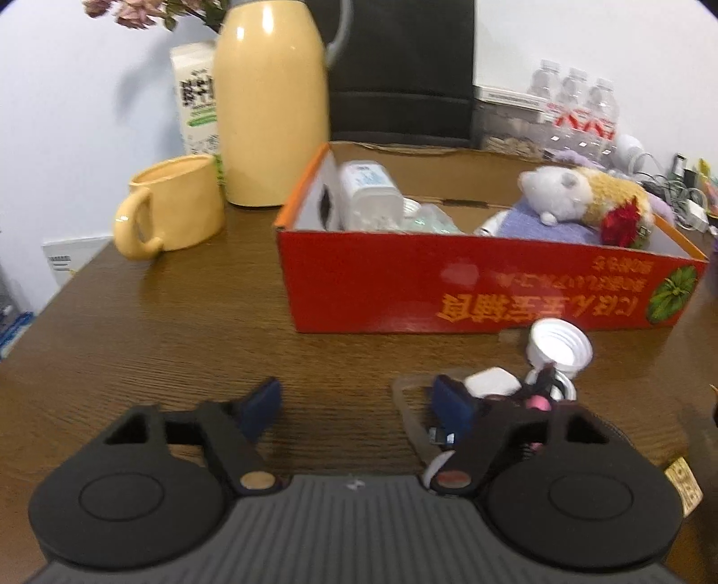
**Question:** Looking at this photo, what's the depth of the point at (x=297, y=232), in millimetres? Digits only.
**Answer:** 161

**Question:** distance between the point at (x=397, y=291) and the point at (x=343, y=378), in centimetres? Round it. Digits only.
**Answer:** 6

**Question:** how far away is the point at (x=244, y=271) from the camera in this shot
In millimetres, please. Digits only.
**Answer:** 269

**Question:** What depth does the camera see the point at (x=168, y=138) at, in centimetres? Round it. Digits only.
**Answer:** 57

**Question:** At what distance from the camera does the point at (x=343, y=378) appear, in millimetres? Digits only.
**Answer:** 181

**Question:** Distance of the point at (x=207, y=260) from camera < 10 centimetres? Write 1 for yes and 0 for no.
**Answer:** 0

